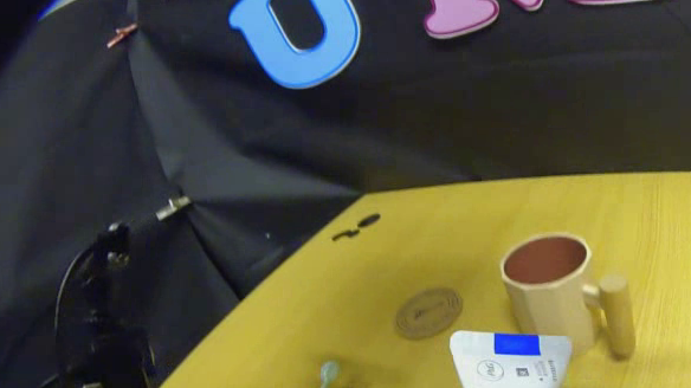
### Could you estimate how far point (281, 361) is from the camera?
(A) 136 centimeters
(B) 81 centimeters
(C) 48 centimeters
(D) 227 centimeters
C

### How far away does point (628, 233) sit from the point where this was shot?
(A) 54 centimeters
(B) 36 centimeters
B

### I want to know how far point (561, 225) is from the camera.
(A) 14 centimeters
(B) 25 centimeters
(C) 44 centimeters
C

